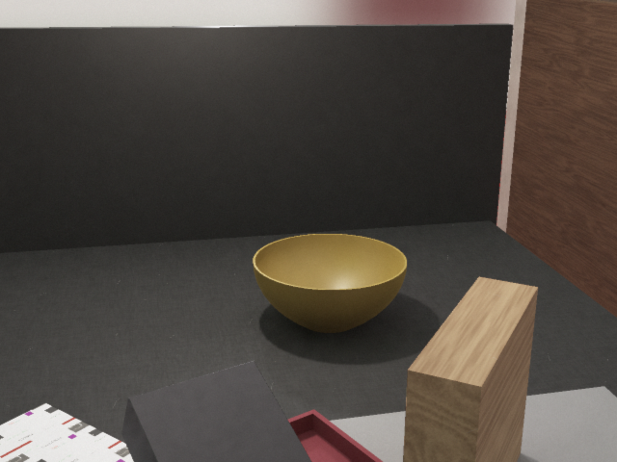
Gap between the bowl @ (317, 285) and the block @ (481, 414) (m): 0.190
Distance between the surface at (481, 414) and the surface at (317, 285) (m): 0.514
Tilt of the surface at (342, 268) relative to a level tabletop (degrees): 55
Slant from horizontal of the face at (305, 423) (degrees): 90
